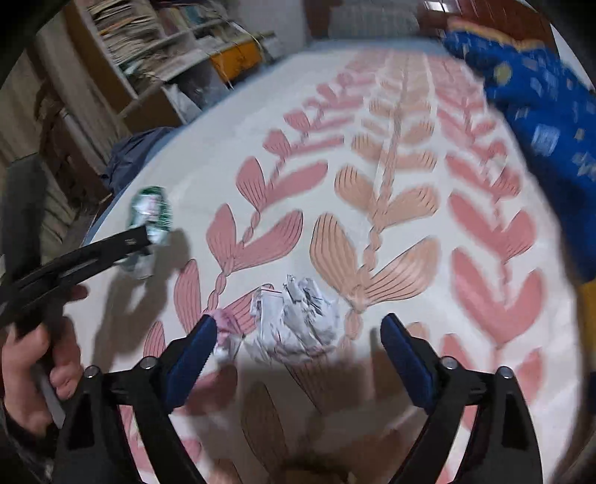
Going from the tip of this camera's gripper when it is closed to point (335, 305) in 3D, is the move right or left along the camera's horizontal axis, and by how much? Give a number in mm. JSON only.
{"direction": "right", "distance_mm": 25}

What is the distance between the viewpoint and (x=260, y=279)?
18.2 centimetres

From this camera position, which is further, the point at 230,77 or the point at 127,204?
the point at 230,77

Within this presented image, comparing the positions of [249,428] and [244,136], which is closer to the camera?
[249,428]

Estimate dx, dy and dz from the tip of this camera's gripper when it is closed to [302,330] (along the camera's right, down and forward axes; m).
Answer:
(0.003, 0.014, 0.021)

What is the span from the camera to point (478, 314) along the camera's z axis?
12.1cm

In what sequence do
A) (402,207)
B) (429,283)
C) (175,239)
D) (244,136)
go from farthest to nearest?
(244,136) > (175,239) > (402,207) > (429,283)

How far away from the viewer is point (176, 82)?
2.303 ft

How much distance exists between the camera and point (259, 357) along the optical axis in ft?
0.49

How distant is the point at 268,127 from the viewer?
30.5 cm

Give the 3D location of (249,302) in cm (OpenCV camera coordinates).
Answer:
(-3.7, 3.6, 17.4)

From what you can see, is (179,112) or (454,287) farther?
(179,112)

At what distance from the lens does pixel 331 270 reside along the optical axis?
0.17 meters

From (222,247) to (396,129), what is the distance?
0.26 meters

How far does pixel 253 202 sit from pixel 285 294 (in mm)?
109

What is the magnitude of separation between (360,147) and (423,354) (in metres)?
0.23

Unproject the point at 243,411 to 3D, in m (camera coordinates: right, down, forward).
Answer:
(-0.037, 0.108, 0.129)

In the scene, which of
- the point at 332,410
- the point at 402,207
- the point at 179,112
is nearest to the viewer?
the point at 332,410

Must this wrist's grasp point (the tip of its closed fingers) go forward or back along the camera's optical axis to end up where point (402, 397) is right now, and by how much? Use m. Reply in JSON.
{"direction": "back", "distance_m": 0.023}

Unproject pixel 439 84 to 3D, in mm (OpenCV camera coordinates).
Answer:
(304, -365, 312)

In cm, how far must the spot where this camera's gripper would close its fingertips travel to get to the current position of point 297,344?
2.9

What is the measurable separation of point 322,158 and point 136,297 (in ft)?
0.86

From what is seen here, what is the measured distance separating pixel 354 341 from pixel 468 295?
0.302ft

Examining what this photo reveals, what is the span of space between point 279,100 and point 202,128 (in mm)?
168

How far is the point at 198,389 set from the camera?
14.4cm

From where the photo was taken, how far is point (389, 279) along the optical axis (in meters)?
0.15

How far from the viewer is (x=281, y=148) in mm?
265
